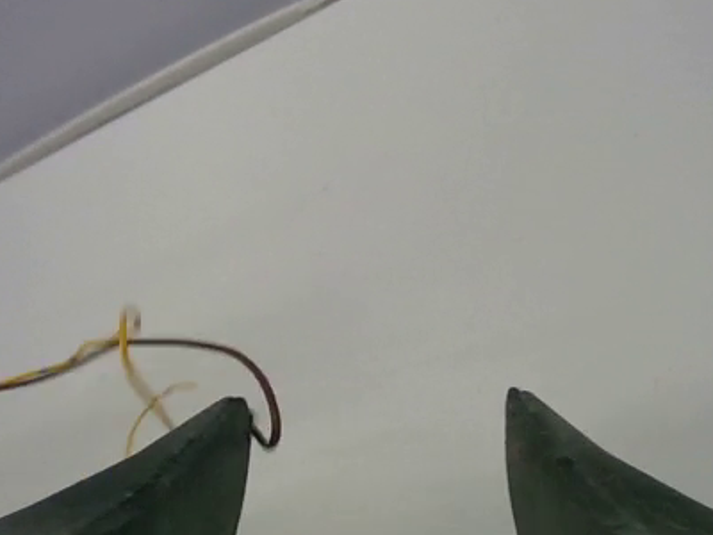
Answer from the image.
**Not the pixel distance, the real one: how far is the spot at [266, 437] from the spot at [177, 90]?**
14.9 inches.

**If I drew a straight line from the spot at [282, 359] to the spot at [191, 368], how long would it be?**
2.7 inches.

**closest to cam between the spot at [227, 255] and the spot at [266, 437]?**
The spot at [266, 437].

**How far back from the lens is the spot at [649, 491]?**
3.5 inches.

